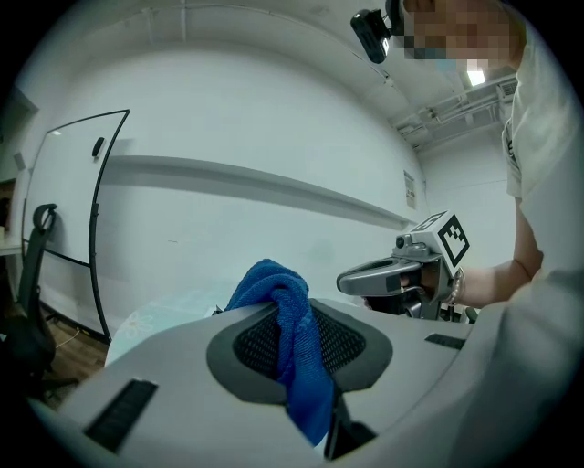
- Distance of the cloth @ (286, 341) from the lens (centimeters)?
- 8.4 cm
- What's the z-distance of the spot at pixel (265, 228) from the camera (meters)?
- 0.979 m
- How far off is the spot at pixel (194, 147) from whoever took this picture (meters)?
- 0.636 m
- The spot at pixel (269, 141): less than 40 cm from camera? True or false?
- false
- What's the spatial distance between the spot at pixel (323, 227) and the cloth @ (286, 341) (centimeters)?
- 114.5 cm
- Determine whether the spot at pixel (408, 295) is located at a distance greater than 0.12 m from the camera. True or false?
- true
